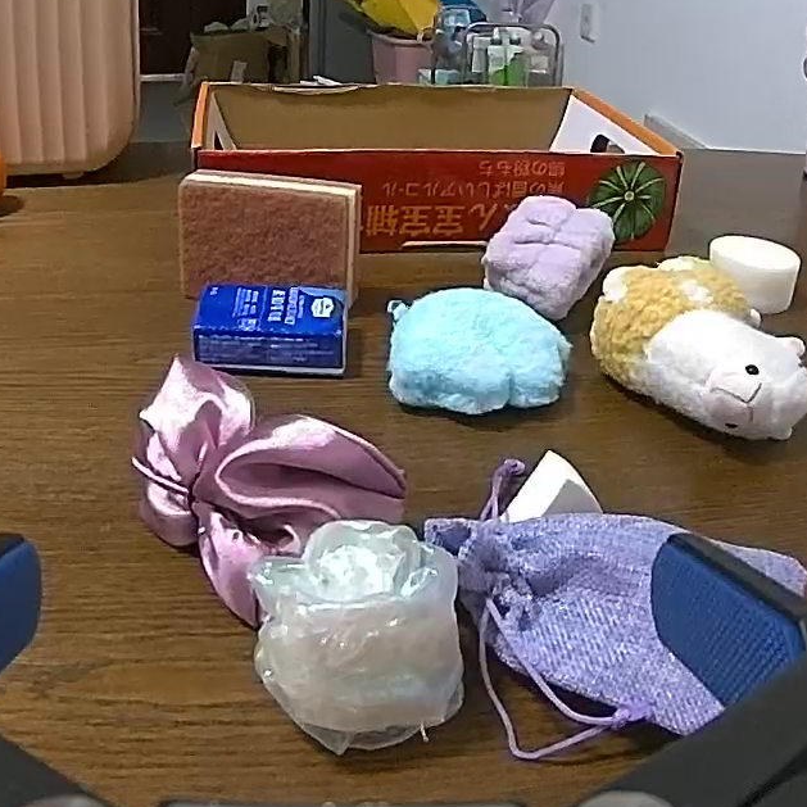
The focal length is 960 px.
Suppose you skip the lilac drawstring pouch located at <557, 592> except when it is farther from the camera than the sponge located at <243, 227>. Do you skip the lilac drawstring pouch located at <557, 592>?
yes
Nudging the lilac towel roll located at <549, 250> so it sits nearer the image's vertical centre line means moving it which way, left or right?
left
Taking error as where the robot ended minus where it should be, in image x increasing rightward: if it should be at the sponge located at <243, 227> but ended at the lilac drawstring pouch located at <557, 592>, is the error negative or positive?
positive
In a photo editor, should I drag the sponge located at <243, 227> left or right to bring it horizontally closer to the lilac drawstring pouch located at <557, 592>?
right
